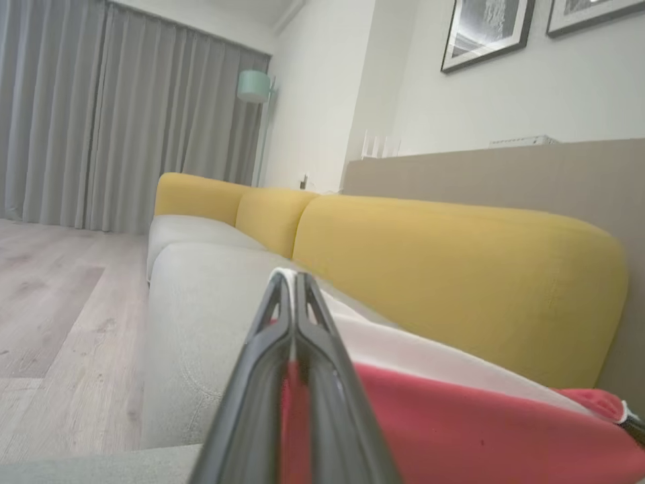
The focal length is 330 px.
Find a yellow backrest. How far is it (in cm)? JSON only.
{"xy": [497, 279], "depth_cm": 66.0}
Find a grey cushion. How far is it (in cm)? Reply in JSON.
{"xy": [160, 466], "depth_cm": 27.3}
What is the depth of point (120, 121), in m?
3.08
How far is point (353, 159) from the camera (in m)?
1.89
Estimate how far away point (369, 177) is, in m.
1.63
